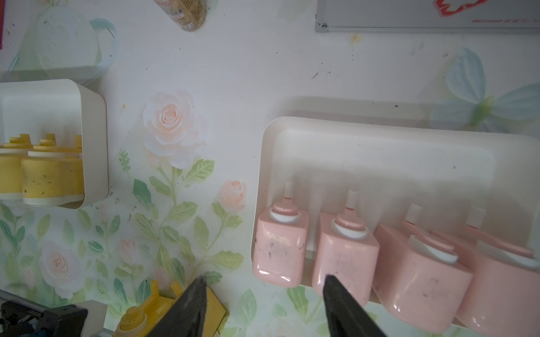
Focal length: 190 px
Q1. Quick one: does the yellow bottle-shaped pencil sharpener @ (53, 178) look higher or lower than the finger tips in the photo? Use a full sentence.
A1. The yellow bottle-shaped pencil sharpener @ (53, 178) is higher in the photo.

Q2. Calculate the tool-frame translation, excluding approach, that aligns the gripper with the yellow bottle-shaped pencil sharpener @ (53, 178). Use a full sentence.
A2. The alignment correction needed for the yellow bottle-shaped pencil sharpener @ (53, 178) in the gripper frame is 0.295m to the left and 0.031m down.

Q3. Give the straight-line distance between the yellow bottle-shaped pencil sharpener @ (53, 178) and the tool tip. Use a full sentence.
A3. The yellow bottle-shaped pencil sharpener @ (53, 178) lies roughly 0.340m from the fingertips.

